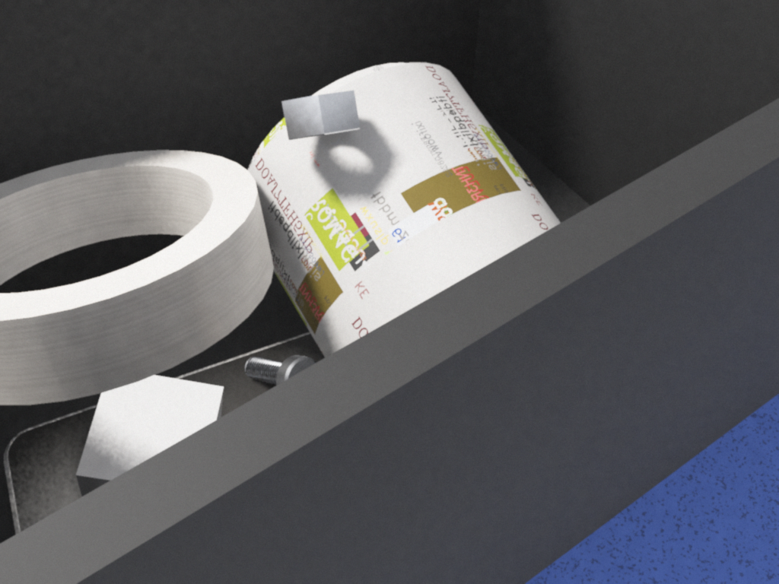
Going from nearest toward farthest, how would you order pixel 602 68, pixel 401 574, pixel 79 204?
pixel 401 574 < pixel 79 204 < pixel 602 68

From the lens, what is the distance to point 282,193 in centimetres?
25.1

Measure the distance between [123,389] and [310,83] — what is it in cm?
14.7

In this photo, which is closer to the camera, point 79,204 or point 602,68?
point 79,204

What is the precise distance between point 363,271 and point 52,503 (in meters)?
0.13

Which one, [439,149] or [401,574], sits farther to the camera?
[439,149]

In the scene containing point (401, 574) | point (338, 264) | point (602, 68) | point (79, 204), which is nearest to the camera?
point (401, 574)

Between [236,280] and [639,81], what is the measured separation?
0.563 feet

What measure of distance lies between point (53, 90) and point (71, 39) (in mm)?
18

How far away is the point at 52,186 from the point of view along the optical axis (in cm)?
26.8

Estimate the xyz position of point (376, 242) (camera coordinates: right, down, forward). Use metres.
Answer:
(-0.004, -0.013, 0.235)

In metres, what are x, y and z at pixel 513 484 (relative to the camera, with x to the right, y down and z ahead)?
(0.027, 0.042, 0.191)

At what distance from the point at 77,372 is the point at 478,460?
9.9 centimetres

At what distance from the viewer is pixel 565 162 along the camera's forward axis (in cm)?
37.0

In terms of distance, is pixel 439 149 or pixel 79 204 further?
pixel 79 204

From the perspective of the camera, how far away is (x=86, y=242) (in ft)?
0.92

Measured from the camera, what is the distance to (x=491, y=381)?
142mm

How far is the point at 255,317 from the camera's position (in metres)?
0.34

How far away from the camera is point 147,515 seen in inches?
4.38

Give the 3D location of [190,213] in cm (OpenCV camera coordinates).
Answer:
(-6.2, -2.5, 27.0)

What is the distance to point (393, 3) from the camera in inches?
13.33

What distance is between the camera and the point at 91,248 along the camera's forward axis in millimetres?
331
